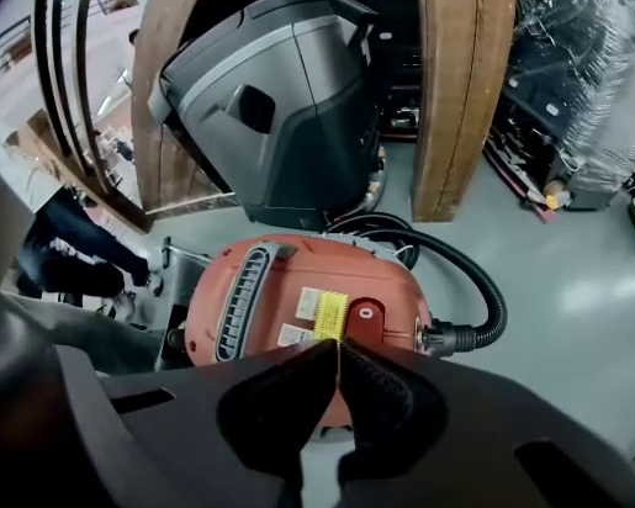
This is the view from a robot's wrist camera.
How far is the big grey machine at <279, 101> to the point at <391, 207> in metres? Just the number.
0.593
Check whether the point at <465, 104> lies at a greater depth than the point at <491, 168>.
Nope
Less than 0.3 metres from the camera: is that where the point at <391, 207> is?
Nope
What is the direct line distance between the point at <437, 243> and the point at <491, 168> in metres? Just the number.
0.645
